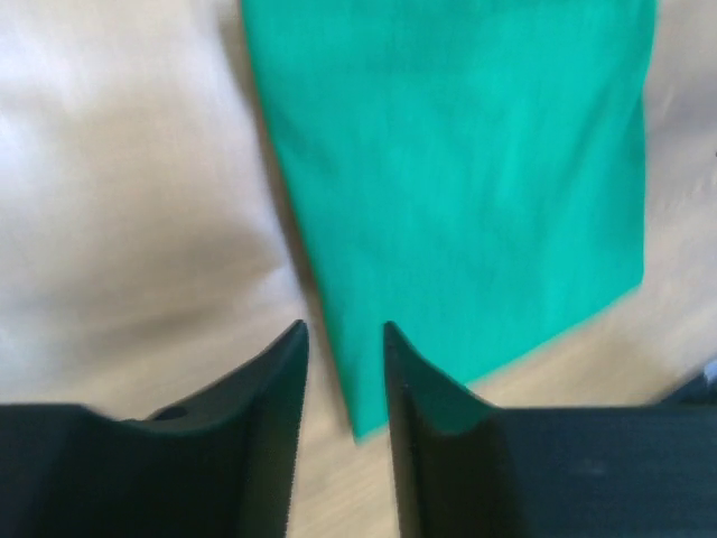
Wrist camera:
Report the depth value at the surface at [510, 25].
=> 7.8 inches
Which one is closer up, the surface at [252, 309] or the surface at [578, 433]?
=> the surface at [578, 433]
dist the surface at [510, 25] to the surface at [501, 131]?
=> 1.8 inches
How far from the camera would you say the surface at [33, 132] is?
=> 5.3 inches
Along the viewing direction, how far away is the surface at [399, 235]?
=> 7.7 inches
What depth would a depth sensor at the camera report for the surface at [171, 248]?
=> 6.5 inches
